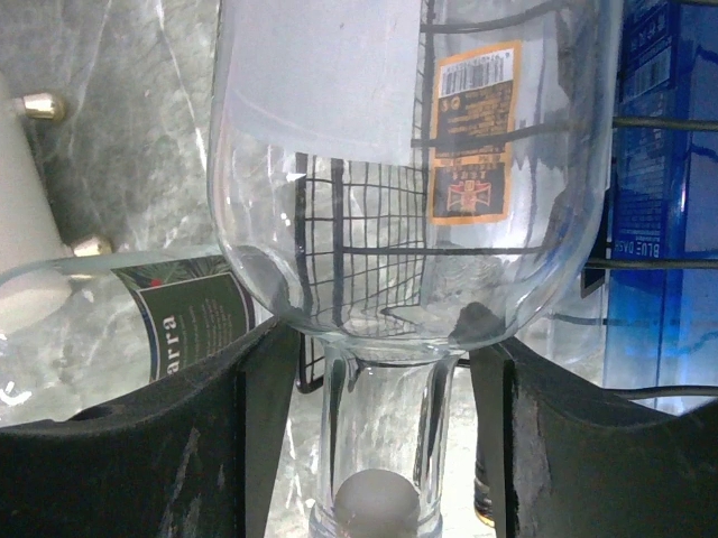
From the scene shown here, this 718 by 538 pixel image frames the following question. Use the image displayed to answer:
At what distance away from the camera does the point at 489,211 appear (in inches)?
3.93

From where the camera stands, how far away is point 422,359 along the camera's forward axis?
122 millimetres

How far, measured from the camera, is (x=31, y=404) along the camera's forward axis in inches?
9.02

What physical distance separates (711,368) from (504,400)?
0.127 meters

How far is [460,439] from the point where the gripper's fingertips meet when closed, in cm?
18.2

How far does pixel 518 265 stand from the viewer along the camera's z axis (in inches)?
4.03

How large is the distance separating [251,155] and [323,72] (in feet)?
0.081

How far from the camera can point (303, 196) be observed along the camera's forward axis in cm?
10.9

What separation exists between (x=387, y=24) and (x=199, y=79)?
0.300m

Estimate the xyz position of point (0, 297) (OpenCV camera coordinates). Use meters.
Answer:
(-0.156, 0.012, 0.226)

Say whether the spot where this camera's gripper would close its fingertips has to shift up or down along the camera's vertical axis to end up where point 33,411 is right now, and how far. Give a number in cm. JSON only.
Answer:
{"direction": "down", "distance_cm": 4.7}

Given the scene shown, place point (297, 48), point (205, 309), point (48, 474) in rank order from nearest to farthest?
point (48, 474)
point (297, 48)
point (205, 309)

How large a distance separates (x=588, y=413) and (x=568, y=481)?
0.014 m

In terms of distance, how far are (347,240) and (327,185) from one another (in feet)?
0.042

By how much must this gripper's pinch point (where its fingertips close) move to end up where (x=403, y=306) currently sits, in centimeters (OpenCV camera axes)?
(0.2, -1.0, -4.2)

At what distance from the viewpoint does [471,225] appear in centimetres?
10.1

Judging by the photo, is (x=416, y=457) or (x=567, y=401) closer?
(x=567, y=401)

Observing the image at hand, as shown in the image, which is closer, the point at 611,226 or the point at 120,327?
the point at 611,226

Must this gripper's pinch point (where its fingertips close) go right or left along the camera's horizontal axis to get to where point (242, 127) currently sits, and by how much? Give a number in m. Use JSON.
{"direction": "left", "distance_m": 0.034}

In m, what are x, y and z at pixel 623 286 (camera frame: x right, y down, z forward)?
(0.120, 0.008, 0.211)

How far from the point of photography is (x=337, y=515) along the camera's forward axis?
0.141 meters

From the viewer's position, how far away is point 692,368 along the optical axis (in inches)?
6.84

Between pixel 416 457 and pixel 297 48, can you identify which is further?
pixel 416 457

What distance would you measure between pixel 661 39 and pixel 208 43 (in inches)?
11.52

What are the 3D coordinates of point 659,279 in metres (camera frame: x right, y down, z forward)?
(0.118, 0.004, 0.181)

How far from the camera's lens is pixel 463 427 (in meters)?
0.296

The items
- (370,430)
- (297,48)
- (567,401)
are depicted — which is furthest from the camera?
(370,430)
